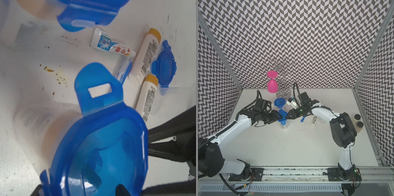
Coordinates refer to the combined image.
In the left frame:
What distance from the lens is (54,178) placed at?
0.232ft

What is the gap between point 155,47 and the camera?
0.348 meters

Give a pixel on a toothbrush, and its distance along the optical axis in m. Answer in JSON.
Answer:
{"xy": [123, 69], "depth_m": 0.303}

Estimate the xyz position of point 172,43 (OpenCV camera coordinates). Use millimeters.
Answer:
(200, -141, 449)

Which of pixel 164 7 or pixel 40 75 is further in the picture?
pixel 164 7

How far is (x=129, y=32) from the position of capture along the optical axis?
324 mm

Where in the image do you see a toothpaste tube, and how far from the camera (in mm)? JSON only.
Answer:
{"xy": [111, 43], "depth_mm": 271}

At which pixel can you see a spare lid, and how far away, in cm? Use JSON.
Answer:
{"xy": [163, 67], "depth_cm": 40.8}

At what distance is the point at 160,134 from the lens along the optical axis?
14.2 centimetres

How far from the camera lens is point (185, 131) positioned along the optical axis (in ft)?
0.464

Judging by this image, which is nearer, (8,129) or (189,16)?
(8,129)

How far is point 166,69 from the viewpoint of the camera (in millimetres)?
420

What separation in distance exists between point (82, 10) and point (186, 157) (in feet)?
0.553

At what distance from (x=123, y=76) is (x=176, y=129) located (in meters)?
0.174

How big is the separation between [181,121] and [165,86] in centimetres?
31.1

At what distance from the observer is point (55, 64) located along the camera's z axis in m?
0.215

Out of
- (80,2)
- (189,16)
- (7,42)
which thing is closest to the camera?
(80,2)

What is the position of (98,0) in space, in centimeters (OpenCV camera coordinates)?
(0.0, -4.7, 7.8)

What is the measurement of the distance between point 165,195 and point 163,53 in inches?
14.07

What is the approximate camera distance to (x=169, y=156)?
0.165 meters
